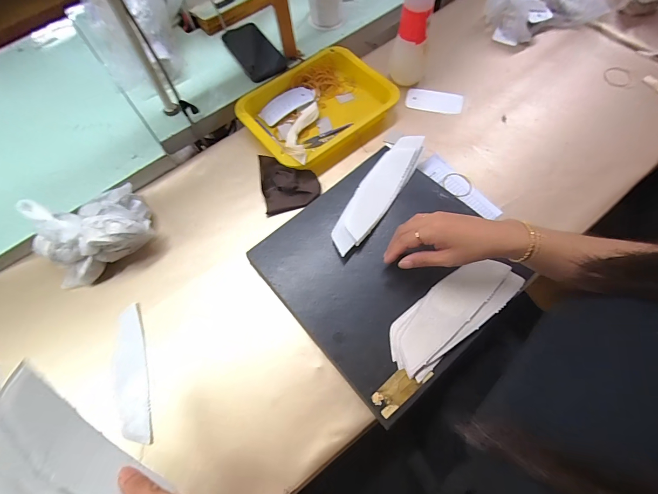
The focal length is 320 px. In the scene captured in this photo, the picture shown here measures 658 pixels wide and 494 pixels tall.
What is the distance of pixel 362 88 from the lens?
2.046 ft

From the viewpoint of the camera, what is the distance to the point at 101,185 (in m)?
0.537

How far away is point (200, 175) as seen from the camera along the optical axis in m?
0.573

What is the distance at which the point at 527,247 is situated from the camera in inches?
14.51

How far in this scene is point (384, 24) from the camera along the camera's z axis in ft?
2.263

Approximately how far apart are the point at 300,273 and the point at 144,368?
10.09 inches

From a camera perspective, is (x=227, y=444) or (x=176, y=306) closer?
(x=227, y=444)

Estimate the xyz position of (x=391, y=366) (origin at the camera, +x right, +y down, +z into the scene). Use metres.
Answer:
(0.081, 0.154, 0.414)

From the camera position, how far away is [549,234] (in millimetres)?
381

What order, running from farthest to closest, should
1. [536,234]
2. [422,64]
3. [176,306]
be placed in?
1. [422,64]
2. [176,306]
3. [536,234]

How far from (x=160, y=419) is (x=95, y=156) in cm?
45.5

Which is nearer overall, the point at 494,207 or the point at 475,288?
the point at 475,288

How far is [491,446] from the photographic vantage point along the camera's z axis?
21.6 centimetres

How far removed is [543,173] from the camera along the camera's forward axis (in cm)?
53.1

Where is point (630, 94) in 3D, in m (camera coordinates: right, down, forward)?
(0.550, -0.279, 0.587)

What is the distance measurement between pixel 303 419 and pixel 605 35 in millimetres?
903

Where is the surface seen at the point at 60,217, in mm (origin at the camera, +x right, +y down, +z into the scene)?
(-386, -42, 463)

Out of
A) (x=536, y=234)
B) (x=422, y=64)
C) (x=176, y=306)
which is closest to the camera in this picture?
(x=536, y=234)

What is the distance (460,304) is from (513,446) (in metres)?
0.228

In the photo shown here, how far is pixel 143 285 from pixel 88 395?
15.8 centimetres

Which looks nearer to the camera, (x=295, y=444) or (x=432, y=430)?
(x=295, y=444)

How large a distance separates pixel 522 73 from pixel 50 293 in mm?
905

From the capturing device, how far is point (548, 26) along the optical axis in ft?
2.148
